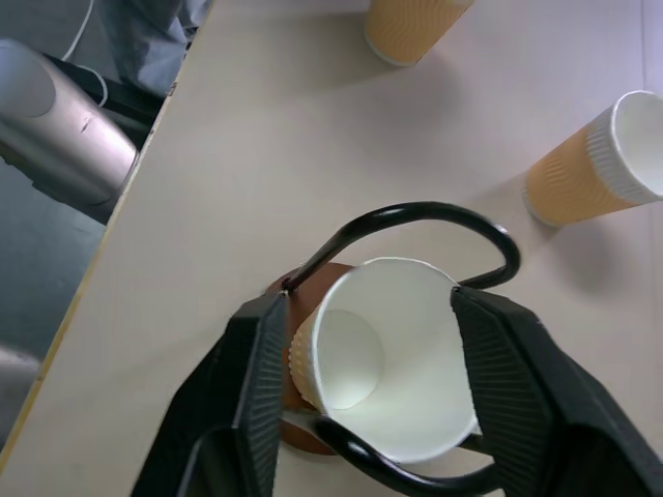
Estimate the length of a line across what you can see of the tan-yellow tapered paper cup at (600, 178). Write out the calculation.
Actual span: about 6.2 cm
Edges: (587, 125), (609, 212)
Apparent span = sqrt((609 - 587)^2 + (212 - 125)^2) = 90 px
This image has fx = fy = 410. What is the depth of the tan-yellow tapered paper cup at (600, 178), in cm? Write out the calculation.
Depth = focal length * actual span / apparent span = 410 * 6.2 / 90 = 28.2 cm
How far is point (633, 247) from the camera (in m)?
0.36
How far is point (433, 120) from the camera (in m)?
0.32
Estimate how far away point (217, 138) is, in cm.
25.8
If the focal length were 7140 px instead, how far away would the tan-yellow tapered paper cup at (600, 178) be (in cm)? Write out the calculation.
Depth = focal length * actual span / apparent span = 7140 * 6.2 / 90 = 491.9 cm
